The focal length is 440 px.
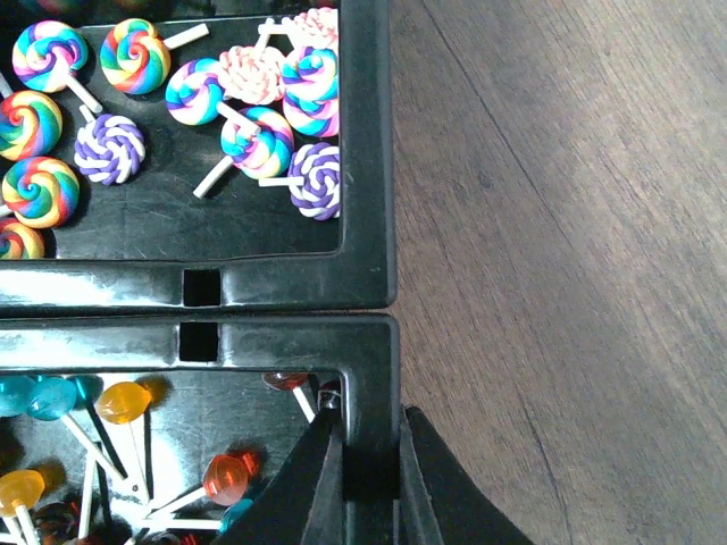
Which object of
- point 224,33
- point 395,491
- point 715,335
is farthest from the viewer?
point 224,33

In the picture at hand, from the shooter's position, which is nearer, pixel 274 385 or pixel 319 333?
pixel 319 333

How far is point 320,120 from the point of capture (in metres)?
0.155

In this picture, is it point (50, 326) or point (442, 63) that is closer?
point (50, 326)

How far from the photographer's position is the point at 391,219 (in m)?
0.083

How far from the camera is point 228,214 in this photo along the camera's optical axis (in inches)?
6.35

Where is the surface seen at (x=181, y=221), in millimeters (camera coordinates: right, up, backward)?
(-66, 19, -163)

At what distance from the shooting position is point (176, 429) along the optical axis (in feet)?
0.503

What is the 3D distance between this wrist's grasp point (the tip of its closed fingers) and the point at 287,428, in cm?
6.3

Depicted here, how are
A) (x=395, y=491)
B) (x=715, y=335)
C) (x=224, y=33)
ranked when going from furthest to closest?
(x=224, y=33), (x=715, y=335), (x=395, y=491)

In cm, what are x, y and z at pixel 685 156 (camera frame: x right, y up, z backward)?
(11.4, 4.1, -15.3)

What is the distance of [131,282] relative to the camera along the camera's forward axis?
3.22 inches

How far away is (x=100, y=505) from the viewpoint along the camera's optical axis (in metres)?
0.152

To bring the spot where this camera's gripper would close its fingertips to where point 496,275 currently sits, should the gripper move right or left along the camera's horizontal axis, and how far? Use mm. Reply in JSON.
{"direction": "right", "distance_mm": 46}

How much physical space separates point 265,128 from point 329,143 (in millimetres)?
24

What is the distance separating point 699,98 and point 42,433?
262mm

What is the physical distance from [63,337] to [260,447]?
86mm

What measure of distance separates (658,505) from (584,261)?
84 mm

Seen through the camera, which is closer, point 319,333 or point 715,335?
point 319,333

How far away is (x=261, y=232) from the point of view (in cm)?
15.9

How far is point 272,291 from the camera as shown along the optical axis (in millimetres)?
79

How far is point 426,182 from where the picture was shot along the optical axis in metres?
0.159

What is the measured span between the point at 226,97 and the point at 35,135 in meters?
0.074

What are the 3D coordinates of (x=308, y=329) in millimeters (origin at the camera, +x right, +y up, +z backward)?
(-9, -10, -78)

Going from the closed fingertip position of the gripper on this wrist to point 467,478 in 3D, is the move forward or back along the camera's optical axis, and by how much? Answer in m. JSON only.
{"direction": "back", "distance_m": 0.032}

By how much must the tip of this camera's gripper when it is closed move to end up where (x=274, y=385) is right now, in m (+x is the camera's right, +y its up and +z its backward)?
(-0.031, -0.004, -0.054)

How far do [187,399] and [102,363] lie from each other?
8.0cm
